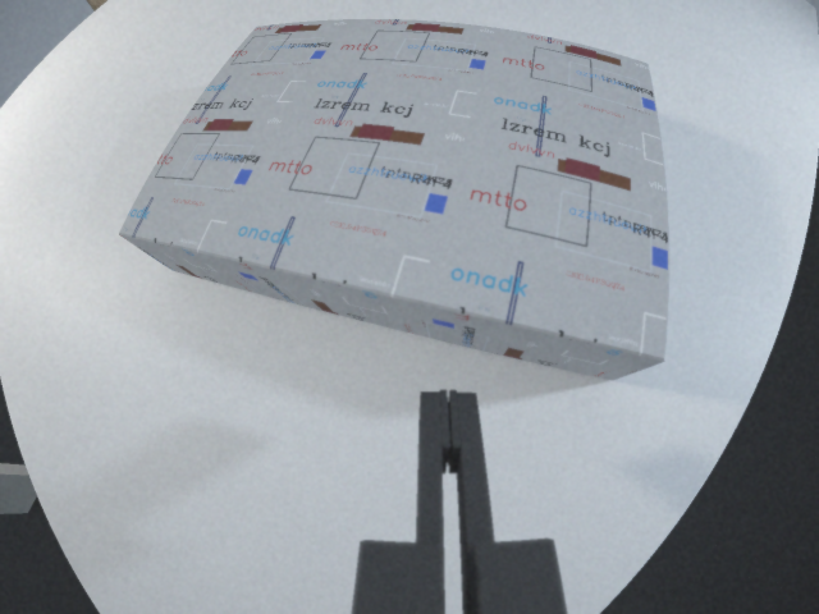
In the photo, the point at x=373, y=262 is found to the left of the gripper.
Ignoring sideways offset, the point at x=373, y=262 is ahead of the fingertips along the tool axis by 0.03 meters.
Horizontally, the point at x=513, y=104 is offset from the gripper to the right.
